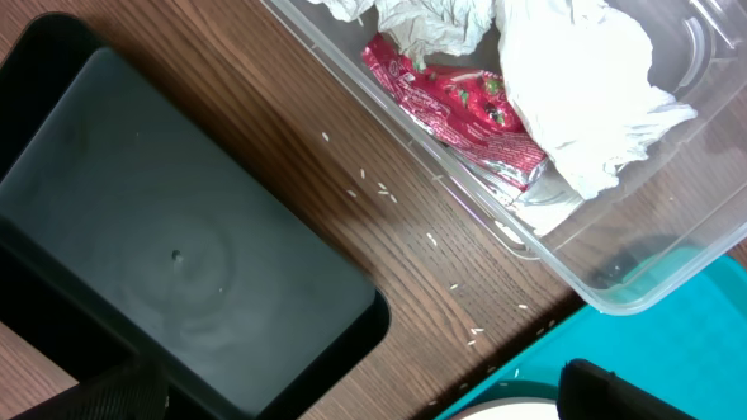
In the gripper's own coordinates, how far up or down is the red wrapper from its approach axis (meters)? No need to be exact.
up: 0.04 m
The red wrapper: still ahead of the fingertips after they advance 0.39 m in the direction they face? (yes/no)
no
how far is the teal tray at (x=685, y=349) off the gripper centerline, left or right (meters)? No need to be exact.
right: 0.23 m
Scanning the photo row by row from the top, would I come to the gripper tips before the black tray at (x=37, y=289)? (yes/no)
no
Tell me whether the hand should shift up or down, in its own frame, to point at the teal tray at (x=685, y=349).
down
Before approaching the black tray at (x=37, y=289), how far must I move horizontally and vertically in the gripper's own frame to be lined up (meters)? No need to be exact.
left: 0.24 m / down: 0.10 m
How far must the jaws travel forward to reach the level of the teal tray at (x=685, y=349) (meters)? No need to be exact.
roughly 0.15 m
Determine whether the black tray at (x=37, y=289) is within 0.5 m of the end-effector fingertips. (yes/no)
yes
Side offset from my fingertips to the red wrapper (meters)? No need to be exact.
right: 0.05 m
